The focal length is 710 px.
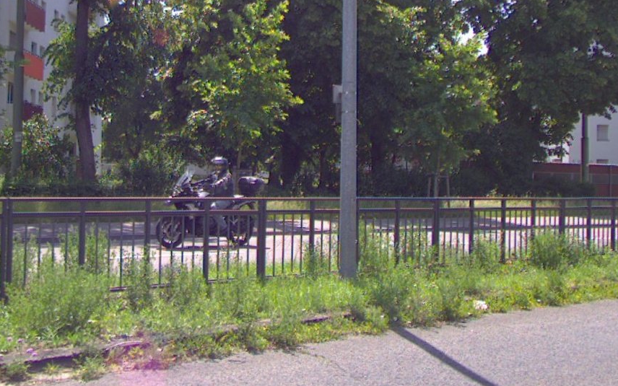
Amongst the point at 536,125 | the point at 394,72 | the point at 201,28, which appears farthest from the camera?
the point at 536,125

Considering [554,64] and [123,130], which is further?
[123,130]

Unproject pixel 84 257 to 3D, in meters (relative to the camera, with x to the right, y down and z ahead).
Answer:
(-2.38, 0.67, 7.31)

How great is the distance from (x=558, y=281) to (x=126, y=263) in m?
5.34

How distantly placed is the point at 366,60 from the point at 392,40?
4.45m

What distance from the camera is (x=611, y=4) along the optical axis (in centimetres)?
3390

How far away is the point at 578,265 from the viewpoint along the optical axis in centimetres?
1015

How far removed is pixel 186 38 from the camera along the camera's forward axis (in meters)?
25.0

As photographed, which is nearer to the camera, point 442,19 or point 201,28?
point 201,28

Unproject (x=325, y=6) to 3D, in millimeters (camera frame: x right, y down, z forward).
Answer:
(651, -7476, 30060)

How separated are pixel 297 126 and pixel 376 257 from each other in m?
18.9

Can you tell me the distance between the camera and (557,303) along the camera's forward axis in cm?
833

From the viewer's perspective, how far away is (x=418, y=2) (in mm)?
34270

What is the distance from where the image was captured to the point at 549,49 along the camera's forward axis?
1334 inches

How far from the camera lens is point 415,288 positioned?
25.1 ft

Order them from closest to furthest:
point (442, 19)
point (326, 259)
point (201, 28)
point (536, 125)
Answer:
point (326, 259), point (201, 28), point (442, 19), point (536, 125)

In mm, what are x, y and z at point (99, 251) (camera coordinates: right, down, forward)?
(-2240, 617, 7408)

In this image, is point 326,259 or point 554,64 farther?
point 554,64

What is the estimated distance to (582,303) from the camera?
8308mm

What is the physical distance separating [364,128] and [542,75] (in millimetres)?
7721

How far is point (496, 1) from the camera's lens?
37.6 meters

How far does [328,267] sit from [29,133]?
16563mm

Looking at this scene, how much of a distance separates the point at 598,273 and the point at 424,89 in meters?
16.3
